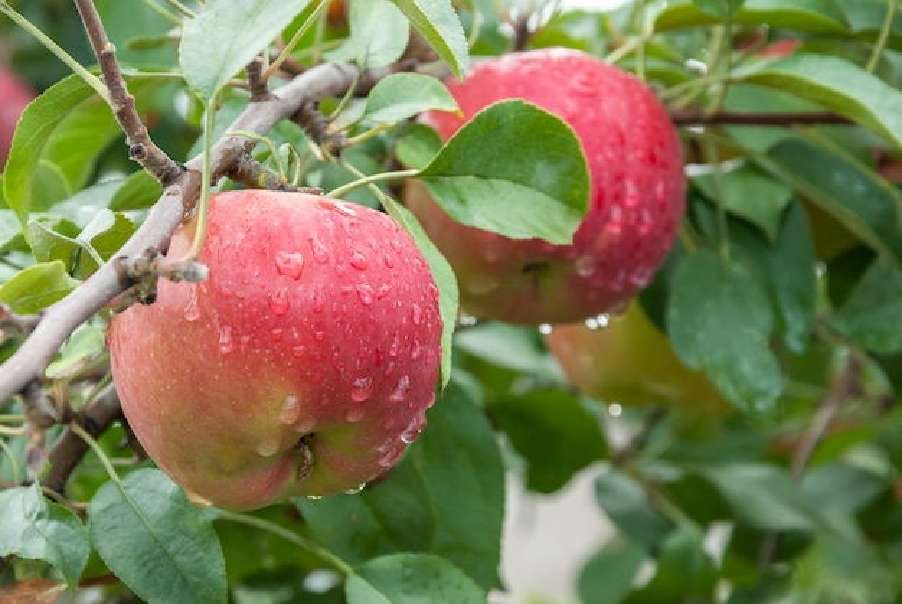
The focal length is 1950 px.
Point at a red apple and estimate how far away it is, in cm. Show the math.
Pixel: (281, 352)
Opposite edges: (152, 456), (417, 248)
Span in pixels = √((417 − 152)² + (456 − 248)²) = 337 px
True span ≈ 7.6 cm
Depth = focal length × true span ÷ span in pixels = 1950 × 7.6 ÷ 337 = 44.0 cm
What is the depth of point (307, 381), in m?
0.44
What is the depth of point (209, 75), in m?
0.43
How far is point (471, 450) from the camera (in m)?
0.59
